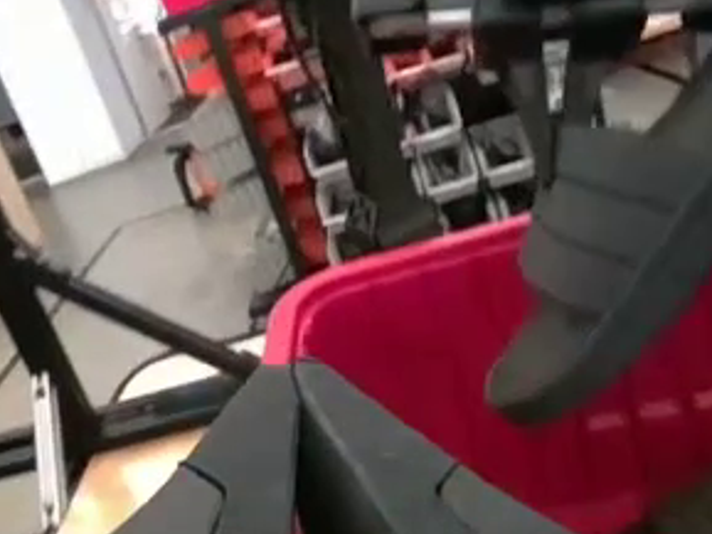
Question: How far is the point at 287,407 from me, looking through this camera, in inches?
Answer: It's about 3.5 in away.

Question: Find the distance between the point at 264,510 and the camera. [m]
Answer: 0.065 m.

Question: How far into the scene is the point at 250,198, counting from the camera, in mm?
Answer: Looks like 3053 mm.

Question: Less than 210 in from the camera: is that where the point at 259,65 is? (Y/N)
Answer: Y.

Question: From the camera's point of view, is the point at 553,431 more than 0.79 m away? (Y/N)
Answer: N.

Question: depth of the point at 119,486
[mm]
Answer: Around 755 mm.

